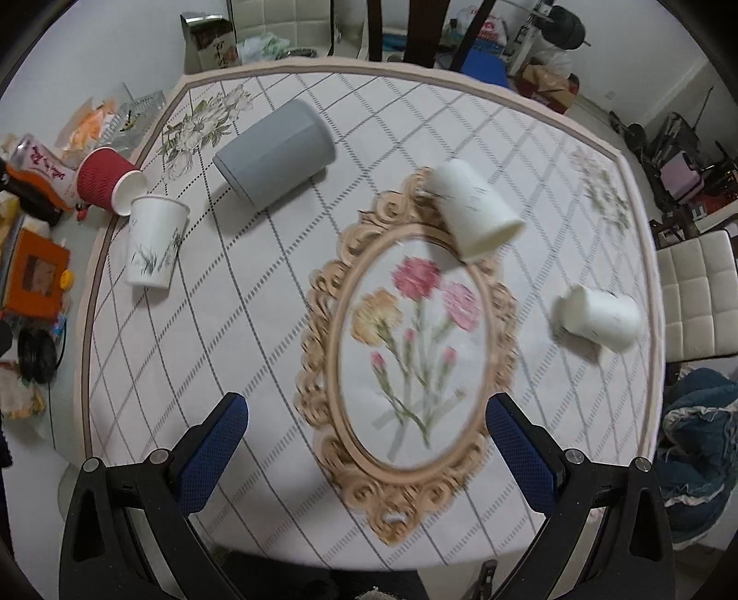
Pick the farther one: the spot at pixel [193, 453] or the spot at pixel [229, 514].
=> The spot at pixel [229, 514].
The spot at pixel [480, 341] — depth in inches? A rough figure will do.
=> 10 inches.
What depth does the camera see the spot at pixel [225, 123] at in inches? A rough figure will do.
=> 11 inches.
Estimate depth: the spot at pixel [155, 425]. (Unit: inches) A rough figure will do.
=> 9 inches.
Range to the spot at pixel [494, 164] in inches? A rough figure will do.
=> 12 inches.
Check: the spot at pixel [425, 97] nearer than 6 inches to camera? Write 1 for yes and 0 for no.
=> 0
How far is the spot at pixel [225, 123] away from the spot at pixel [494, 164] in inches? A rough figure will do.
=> 14 inches.
